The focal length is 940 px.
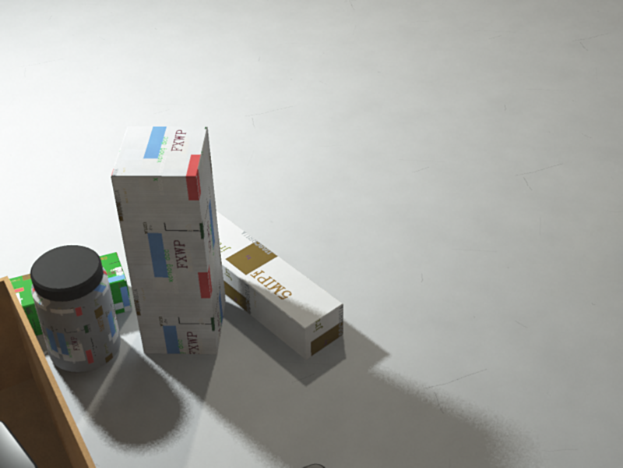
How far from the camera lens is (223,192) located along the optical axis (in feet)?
3.425

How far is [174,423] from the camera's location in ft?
2.609

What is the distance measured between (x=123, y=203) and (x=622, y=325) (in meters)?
0.470

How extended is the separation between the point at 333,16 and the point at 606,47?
1.257 feet

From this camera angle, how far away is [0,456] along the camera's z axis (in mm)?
691

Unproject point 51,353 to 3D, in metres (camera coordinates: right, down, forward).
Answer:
(-0.230, 0.106, 0.833)

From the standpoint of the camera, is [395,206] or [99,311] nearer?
[99,311]

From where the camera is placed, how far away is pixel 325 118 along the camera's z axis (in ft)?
3.796

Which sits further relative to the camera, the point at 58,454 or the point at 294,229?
the point at 294,229

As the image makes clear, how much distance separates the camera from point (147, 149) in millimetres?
757

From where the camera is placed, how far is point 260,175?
3.499 feet

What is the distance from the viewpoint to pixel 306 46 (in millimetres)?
1298

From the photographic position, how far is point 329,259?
3.130 feet

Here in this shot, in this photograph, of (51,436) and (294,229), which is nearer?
(51,436)

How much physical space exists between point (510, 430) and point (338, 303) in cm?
18.5

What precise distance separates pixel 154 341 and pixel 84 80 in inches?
20.26

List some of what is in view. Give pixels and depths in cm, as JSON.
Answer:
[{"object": "jar", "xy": [75, 308], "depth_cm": 78.7}, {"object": "box", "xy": [277, 292], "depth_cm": 85.8}]

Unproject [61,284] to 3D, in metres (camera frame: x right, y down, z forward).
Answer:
(-0.207, 0.042, 0.780)
